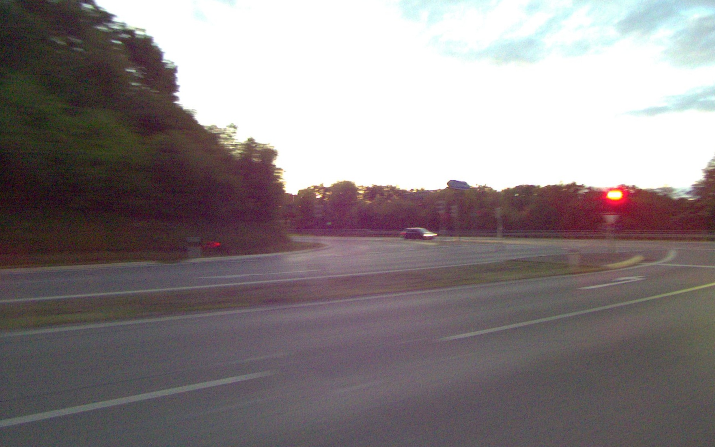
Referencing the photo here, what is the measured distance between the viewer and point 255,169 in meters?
30.6

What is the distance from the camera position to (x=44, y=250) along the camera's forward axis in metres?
17.2

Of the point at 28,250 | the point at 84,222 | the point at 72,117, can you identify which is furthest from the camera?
the point at 72,117

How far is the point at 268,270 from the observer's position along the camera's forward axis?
50.1 ft

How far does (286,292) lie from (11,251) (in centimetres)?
1371

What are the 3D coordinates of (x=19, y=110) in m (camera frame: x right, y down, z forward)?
(-16.84, -5.40, 19.69)

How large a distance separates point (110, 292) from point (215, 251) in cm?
1402

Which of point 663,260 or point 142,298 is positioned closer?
point 142,298

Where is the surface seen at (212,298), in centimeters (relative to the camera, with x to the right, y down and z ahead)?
(-353, 173, 960)

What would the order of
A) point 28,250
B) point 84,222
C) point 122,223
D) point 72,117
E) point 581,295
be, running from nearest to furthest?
point 581,295
point 28,250
point 84,222
point 122,223
point 72,117

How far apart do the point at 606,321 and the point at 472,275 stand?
8101 mm

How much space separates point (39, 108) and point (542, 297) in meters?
24.7

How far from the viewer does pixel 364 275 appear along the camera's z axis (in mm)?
13729

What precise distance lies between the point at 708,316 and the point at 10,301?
44.5ft

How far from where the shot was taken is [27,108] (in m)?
19.7

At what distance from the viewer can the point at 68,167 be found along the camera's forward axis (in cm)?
1887

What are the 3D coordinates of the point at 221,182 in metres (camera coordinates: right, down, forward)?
(-8.62, -2.45, 25.13)

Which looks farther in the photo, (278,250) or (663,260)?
(278,250)

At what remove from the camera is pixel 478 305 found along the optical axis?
8564 mm

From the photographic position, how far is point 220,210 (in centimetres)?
2542

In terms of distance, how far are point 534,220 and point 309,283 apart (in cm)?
5780

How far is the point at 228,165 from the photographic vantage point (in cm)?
2902

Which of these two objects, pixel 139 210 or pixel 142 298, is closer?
pixel 142 298
